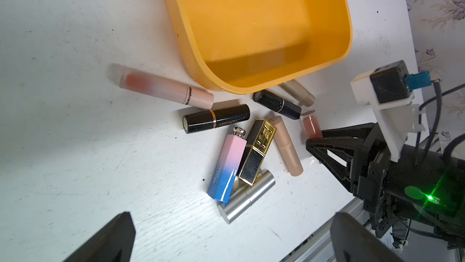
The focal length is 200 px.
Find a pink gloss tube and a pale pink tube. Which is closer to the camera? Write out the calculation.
Pink gloss tube: at (146, 84), depth ≈ 19.1 cm
Pale pink tube: at (282, 139), depth ≈ 27.1 cm
Comparison: 19.1 < 27.1
Closer to the camera: pink gloss tube
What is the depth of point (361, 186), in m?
0.233
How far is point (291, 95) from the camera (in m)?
0.296
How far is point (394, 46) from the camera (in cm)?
49.5
